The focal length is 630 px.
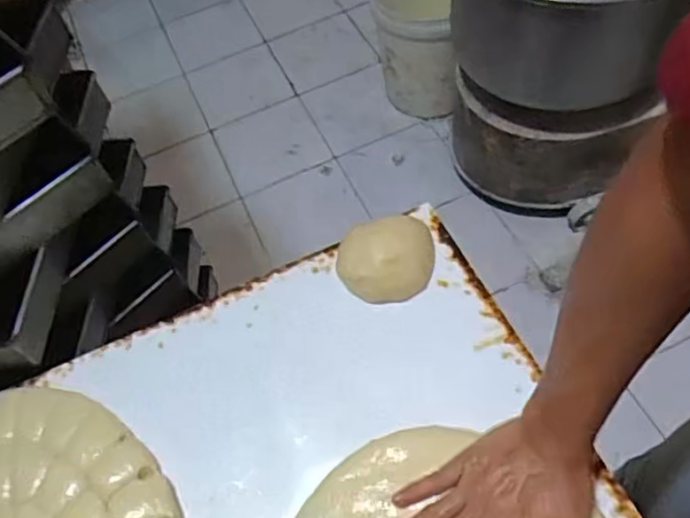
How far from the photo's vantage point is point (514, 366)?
0.630 metres

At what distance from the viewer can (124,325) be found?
35.00 inches

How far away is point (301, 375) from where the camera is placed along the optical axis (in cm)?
65.9

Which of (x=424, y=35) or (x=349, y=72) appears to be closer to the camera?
(x=424, y=35)

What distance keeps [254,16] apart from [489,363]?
1848mm

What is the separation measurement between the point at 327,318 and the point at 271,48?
5.398ft

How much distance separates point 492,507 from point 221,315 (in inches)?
13.67

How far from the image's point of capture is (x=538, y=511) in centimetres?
50.5

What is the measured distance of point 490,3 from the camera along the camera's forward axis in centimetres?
116.2

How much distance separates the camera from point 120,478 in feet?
1.967

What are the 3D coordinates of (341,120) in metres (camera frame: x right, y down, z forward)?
(-0.012, -0.417, 1.893)

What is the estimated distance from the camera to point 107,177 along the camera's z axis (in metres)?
0.697

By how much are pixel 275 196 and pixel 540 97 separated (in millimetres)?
837

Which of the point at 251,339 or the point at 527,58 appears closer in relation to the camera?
the point at 251,339

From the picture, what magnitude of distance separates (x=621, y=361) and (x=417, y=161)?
1.434m

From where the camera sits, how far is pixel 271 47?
6.945ft

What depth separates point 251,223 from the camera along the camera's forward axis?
74.39 inches

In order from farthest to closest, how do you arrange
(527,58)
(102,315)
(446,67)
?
1. (446,67)
2. (527,58)
3. (102,315)

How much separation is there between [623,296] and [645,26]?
979 mm

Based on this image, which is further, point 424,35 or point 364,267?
point 424,35

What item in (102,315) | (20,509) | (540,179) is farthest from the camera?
(540,179)

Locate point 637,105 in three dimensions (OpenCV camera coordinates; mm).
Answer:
(619, -326, 1336)

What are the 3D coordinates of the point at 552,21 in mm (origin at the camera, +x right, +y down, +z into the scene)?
(392, -447, 1187)
